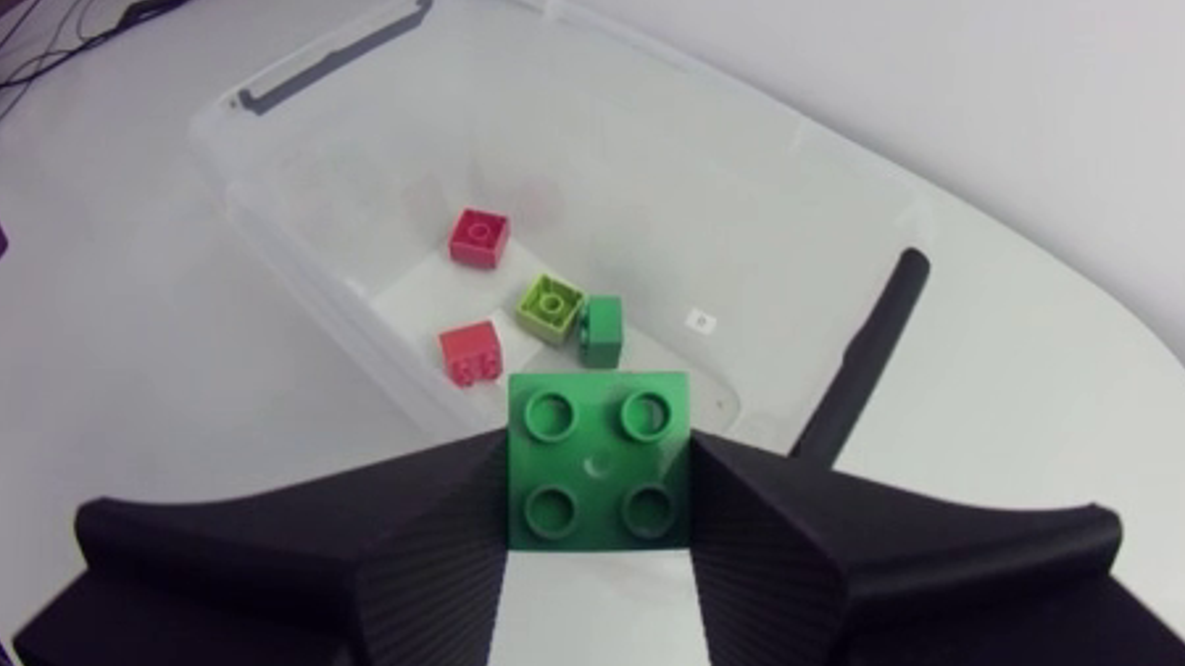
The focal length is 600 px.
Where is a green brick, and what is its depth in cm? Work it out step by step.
Location: (599, 456)
Opposite edges: (599, 369), (599, 551)
Size in the image = 551 - 369 = 182 px
Actual size ≈ 3.0 cm
Depth = focal length * actual size / size in the image = 600 * 3.0 / 182 = 9.9 cm
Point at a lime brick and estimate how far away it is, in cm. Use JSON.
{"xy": [554, 304], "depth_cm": 36.3}
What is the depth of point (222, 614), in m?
0.04
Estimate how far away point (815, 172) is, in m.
0.24
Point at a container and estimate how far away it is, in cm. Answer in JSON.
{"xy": [317, 93], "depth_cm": 26.8}
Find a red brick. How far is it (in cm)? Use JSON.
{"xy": [480, 238], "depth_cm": 38.4}
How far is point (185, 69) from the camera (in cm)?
52.2
